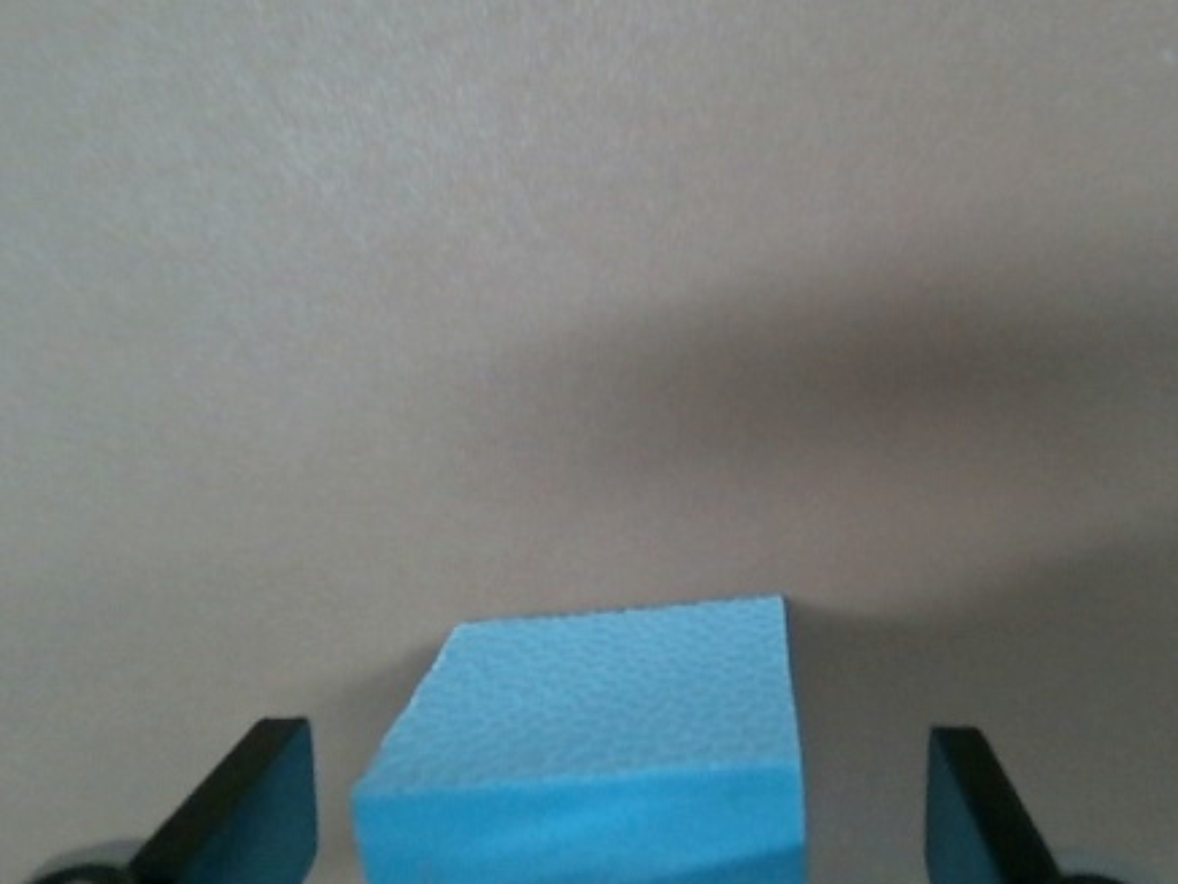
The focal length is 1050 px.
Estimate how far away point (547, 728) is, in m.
0.14
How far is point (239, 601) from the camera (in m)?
0.19
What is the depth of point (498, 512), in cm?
18.6
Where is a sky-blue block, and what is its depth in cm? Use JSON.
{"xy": [579, 806], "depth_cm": 12.7}
